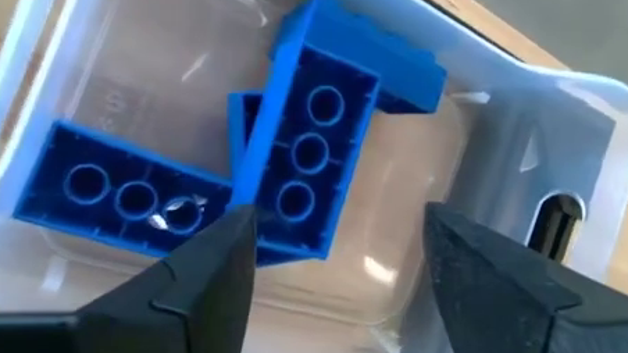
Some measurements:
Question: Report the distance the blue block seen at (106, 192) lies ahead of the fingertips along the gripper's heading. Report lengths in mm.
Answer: 31

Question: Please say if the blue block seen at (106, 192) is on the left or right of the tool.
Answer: left

